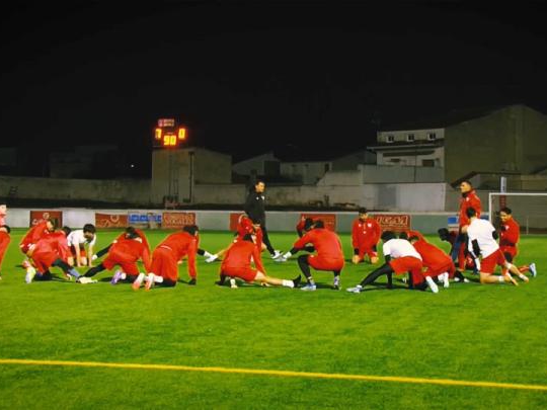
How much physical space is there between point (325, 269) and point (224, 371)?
718cm

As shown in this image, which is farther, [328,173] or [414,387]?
[328,173]

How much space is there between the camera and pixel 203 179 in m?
68.1

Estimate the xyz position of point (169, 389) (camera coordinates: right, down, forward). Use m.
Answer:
(-0.95, 1.69, 7.23)

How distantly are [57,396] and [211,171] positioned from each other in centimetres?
6206

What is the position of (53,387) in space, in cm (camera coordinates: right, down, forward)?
(-203, 168, 732)

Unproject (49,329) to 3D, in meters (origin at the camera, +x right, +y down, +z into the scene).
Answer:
(-2.97, 1.65, 10.53)

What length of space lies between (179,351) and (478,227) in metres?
8.80

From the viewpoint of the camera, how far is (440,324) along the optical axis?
10.9m

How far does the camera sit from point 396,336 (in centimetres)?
992

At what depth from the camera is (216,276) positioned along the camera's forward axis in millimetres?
17932

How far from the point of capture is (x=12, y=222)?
45784 mm

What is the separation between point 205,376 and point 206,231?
3701 centimetres

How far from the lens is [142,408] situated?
261 inches

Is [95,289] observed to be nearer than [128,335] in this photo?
No

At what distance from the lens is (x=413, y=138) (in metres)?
68.9

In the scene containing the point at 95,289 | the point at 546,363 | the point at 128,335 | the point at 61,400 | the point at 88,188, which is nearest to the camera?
the point at 61,400

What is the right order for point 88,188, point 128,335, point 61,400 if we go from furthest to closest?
point 88,188 > point 128,335 > point 61,400

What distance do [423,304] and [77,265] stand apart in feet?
35.3

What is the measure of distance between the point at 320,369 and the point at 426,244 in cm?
705

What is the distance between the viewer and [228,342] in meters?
9.52

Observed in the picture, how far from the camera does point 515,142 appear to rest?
6537cm

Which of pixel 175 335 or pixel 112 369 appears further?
pixel 175 335
